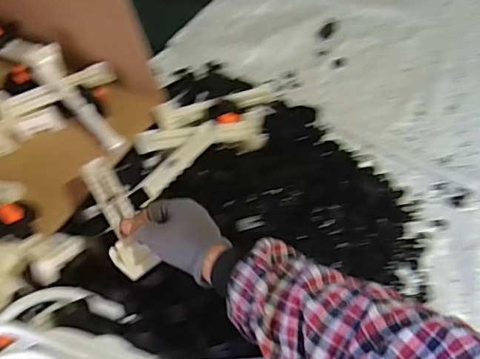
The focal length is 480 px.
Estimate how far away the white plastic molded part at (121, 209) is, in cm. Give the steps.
Edges: (89, 161), (142, 276)
True size ≈ 15.9 cm
Size in pixels = √((142 - 89)² + (276 - 161)²) = 127 px
Distance from the camera = focal length · true size / size in pixels = 480 · 15.9 / 127 = 60.1 cm
